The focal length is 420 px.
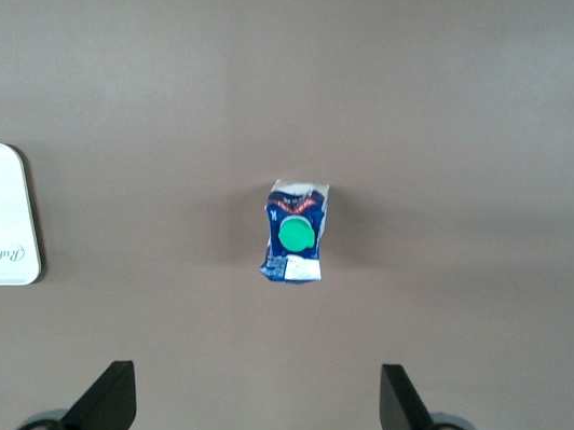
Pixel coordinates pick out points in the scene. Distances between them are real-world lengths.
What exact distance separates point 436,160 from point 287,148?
203mm

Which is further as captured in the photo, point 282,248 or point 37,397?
point 37,397

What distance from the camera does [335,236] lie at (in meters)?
0.600

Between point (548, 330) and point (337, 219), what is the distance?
35.1cm

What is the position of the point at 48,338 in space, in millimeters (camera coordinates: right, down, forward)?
(-393, 204, 679)

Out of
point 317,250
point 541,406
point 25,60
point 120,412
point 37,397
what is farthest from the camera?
point 37,397

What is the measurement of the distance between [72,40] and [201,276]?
0.377 m

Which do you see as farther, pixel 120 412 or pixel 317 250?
pixel 317 250

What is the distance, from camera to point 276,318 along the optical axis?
0.635 meters

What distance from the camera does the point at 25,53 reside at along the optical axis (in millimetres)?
586

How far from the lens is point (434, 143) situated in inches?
22.08

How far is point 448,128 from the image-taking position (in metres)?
0.555

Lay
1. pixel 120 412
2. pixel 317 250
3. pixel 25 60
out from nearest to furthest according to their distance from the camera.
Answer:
1. pixel 120 412
2. pixel 317 250
3. pixel 25 60

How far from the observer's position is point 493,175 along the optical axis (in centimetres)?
56.2

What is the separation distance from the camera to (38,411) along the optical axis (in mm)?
712

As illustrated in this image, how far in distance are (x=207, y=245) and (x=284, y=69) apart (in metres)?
0.272

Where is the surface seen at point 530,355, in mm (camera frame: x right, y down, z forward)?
(362, 209, 610)

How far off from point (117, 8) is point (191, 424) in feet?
2.116

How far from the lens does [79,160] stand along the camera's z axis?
24.05 inches

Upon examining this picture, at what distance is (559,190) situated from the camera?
1.831 feet

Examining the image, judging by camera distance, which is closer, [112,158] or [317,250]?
[317,250]

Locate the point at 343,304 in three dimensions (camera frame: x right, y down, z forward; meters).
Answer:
(0.085, 0.134, 0.621)

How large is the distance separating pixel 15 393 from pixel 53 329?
153 mm
